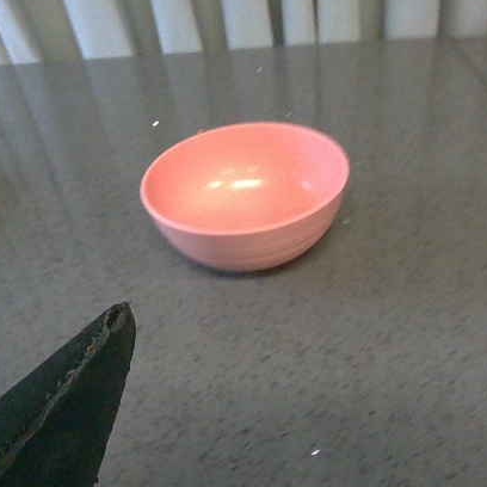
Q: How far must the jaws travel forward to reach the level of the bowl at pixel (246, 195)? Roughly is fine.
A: About 26 cm.
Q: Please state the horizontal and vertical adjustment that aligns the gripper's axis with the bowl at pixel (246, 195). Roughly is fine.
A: Left by 3 cm, down by 11 cm.
